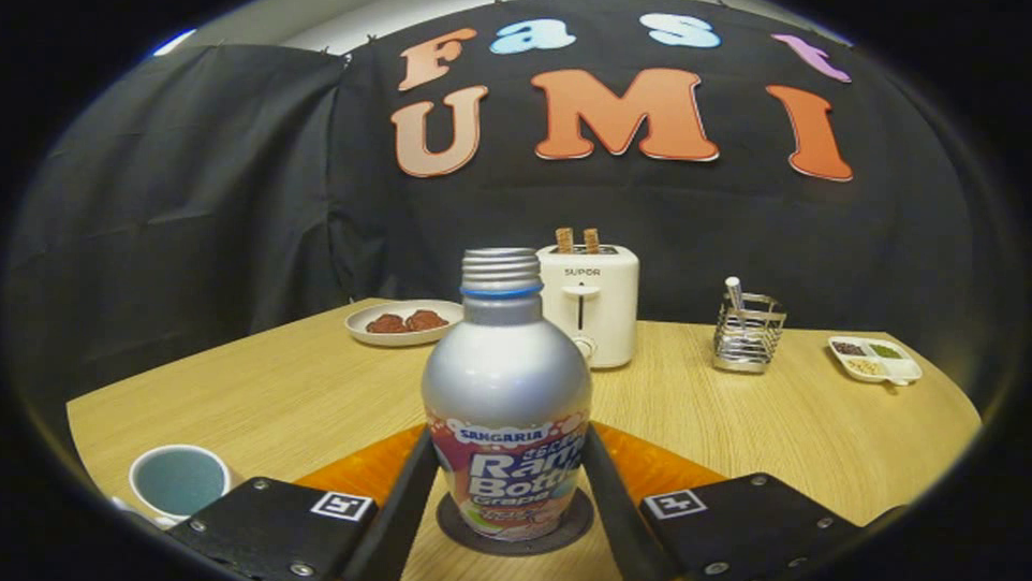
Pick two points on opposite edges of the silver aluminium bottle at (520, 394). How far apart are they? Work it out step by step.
True size ≈ 5.8 cm
Endpoints: (423, 394), (590, 394)
Size in the image = 590 - 423 = 167 px
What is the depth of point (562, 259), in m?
0.378
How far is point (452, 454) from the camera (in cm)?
11.9
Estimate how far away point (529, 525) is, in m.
0.133
